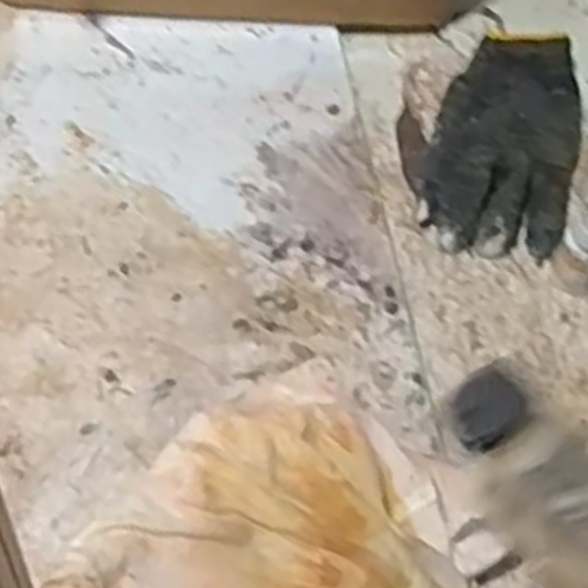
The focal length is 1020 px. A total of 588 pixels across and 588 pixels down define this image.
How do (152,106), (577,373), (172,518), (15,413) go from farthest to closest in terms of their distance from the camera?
(152,106)
(577,373)
(15,413)
(172,518)

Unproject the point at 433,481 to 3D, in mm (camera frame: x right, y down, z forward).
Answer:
(71, 95, 525)

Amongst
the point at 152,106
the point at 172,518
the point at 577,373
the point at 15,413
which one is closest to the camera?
the point at 172,518

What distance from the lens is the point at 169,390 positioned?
554 millimetres

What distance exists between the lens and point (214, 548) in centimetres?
47.2

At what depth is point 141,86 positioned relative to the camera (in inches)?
26.15

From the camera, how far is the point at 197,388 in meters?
0.56

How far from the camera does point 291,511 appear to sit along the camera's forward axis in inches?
18.39

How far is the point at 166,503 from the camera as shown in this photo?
0.47 m

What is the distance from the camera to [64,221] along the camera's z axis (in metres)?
0.60

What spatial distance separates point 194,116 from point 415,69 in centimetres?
16.4

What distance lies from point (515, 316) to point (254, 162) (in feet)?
0.61

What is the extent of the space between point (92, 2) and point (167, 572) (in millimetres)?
396

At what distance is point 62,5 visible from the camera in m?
0.68

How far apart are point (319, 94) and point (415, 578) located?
33.3cm

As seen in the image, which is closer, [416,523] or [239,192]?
[416,523]

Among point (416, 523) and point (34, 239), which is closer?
point (416, 523)

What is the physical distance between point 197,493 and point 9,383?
0.457ft

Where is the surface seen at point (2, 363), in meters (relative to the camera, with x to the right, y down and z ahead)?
(-0.157, 0.037, 0.554)

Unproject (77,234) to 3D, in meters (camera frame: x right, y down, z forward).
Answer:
(-0.127, -0.035, 0.599)

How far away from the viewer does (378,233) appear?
2.024 feet

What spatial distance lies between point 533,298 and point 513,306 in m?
0.01

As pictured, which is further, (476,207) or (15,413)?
(476,207)
